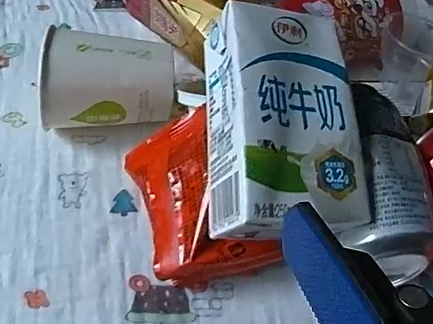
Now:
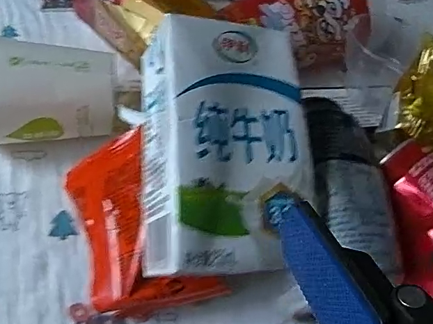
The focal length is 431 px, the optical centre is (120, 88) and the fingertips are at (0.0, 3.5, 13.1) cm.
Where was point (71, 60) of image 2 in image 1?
[133, 49]
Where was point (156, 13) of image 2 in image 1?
[210, 8]
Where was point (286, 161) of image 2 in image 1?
[336, 130]
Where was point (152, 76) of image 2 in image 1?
[214, 56]
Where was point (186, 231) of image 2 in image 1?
[253, 185]
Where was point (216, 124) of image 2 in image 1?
[276, 94]
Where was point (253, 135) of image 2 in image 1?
[308, 106]
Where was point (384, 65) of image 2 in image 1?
[417, 60]
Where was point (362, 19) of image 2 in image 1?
[395, 17]
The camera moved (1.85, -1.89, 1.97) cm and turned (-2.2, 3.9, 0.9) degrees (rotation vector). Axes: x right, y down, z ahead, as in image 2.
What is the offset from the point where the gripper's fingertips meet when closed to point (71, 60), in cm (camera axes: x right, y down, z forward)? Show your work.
In image 1: (133, 49)
Lens distortion: small
Without the rotation = (133, 49) rotated by (2.2, -3.9, -0.9) degrees = (103, 32)
Shift in x = 103 - 71 = 32 px
Pixels from centre = 103 - 120 = -17 px
Depth = (focal length * move right - pixels from centre * move ahead) / shift = (431 * 1.85 - (-17) * 1.97) / 32 = (797.35 - (-33.49)) / 32 = 830.84 / 32 = 26.0 cm
Right of the camera = (x - centre x) * depth / focal length = (71 - 120) * 26.0 / 431 = -3.0 cm
Down from the camera = (y - centre y) * depth / focal length = (60 - 88) * 26.0 / 431 = -1.7 cm
Offset = (right, down, depth) - fingertips = (-3.0, -1.7, 26.0) - (0.0, 3.5, 13.1) = (-3.0, -5.2, 12.9) cm
Would the fingertips close on that exact spot? no
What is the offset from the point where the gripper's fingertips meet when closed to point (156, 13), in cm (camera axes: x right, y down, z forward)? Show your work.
In image 1: (210, 8)
Lens distortion: too large to triangulate
Estimated depth: about 26.5 cm
Right of the camera = (x - centre x) * depth / focal length = (156 - 120) * 26.5 / 431 = 2.2 cm
Down from the camera = (y - centre y) * depth / focal length = (13 - 88) * 26.5 / 431 = -4.6 cm
Offset = (right, down, depth) - fingertips = (2.2, -4.6, 26.5) - (0.0, 3.5, 13.1) = (2.2, -8.1, 13.4) cm
Would the fingertips close on that exact spot? no
